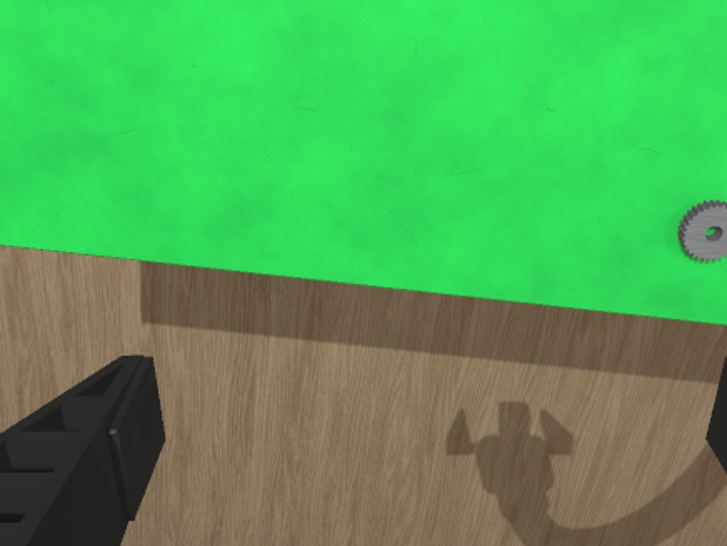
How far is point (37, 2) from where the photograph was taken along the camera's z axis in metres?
0.405

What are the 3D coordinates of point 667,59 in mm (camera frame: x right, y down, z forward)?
(175, -123, 409)

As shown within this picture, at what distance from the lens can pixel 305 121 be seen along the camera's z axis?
432 mm

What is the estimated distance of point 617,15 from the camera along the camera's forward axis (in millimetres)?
398

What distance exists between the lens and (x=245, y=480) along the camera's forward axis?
1534 millimetres

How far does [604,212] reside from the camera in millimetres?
454

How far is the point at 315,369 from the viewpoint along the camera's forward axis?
1.402 m

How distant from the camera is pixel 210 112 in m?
0.432

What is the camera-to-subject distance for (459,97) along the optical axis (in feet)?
1.388
